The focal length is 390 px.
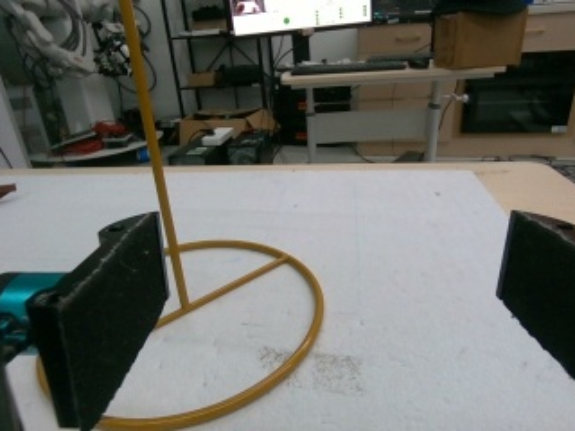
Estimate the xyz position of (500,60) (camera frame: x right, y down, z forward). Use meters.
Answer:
(0.754, -0.550, 1.368)

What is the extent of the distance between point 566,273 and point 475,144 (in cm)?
279.9

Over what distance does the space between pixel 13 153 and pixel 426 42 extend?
97.58 inches

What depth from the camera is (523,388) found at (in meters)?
0.167

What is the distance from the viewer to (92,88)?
9.694 feet

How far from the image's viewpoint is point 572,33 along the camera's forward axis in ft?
7.319

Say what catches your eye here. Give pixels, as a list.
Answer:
- round base ring (207, 360)

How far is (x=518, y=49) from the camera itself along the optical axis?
1.374 m

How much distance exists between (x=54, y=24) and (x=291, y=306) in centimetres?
329.7

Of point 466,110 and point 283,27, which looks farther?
point 466,110

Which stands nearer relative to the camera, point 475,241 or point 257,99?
point 475,241

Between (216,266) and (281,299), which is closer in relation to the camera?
(281,299)

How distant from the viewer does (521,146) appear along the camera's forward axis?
8.229 feet

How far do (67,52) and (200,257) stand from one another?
307.8cm

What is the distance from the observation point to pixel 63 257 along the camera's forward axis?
0.308 metres

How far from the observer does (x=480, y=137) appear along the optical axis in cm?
254.2

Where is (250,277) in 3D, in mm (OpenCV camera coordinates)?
(-24, 41, 258)

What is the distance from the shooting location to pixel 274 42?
326.3 cm
